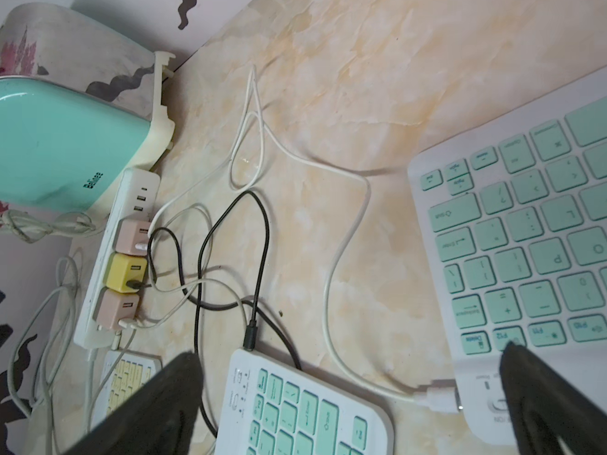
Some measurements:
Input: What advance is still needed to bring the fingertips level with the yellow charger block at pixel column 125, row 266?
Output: 0.242 m
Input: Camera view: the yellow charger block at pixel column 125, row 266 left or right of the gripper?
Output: left
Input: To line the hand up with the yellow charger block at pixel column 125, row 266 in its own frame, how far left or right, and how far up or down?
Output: left 0.281 m; down 0.162 m
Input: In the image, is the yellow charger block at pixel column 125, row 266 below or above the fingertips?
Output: above
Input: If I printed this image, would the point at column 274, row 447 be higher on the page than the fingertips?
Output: no
